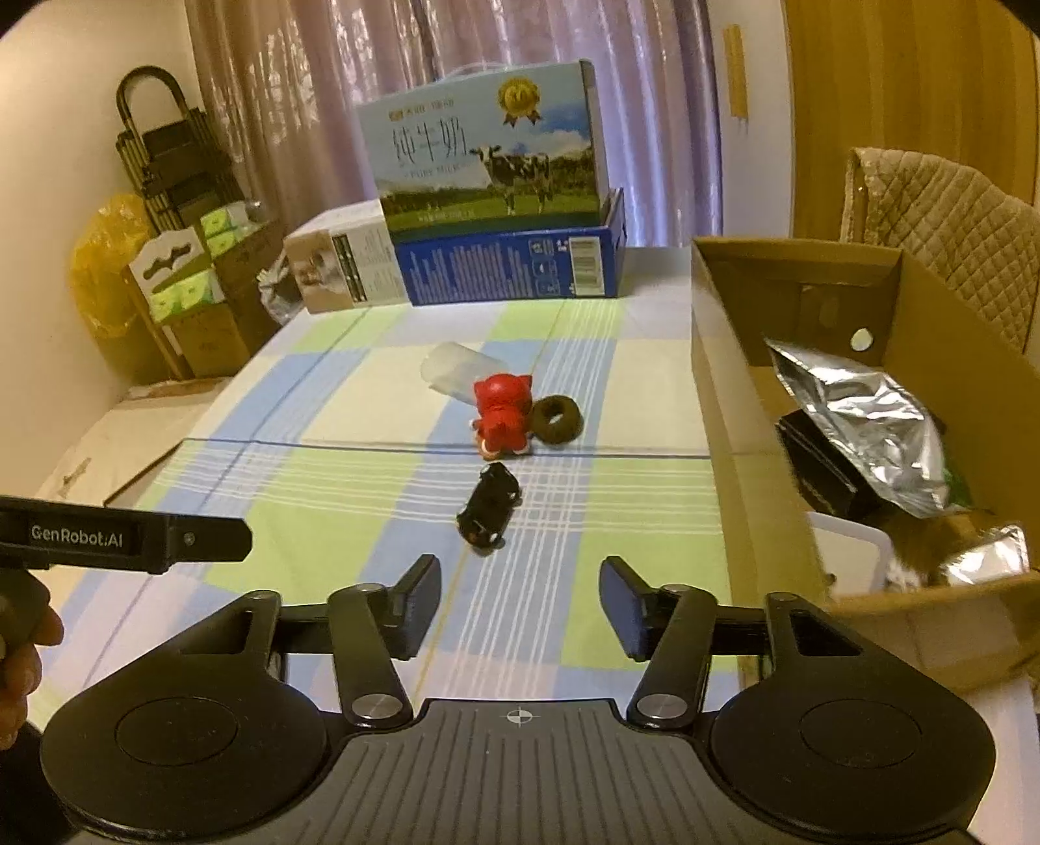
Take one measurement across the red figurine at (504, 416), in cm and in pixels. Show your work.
Real size ≈ 3.7 cm
Edge pixels: (479, 415), (527, 418)
Size in pixels = √((527 − 479)² + (418 − 415)²) = 48 px
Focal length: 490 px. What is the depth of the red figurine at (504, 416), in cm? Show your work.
Depth = focal length × real size ÷ size in pixels = 490 × 3.7 ÷ 48 = 37.8 cm
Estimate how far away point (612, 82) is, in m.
1.08
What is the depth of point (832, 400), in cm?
25.9
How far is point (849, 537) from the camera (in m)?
0.20
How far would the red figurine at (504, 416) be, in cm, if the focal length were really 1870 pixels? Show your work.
Depth = focal length × real size ÷ size in pixels = 1870 × 3.7 ÷ 48 = 144.1 cm
